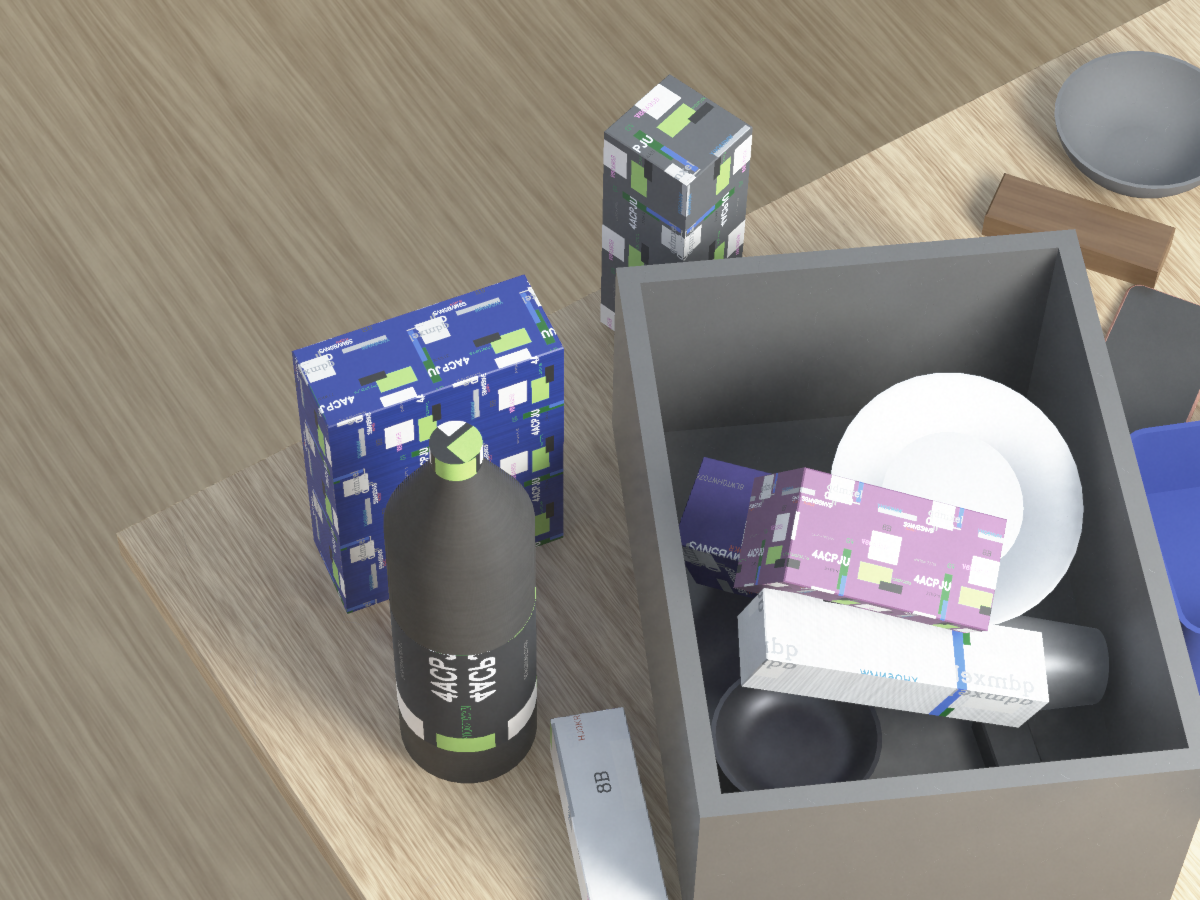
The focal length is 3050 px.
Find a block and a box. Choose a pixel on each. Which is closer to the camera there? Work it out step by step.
Block: at (1095, 224), depth ≈ 217.2 cm
Box: at (409, 393), depth ≈ 184.8 cm
Compare the depths: 184.8 < 217.2
Closer to the camera: box
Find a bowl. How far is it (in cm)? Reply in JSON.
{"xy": [1133, 123], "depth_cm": 225.4}
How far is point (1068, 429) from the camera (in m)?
1.99
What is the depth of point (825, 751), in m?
1.94
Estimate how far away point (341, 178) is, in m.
3.36
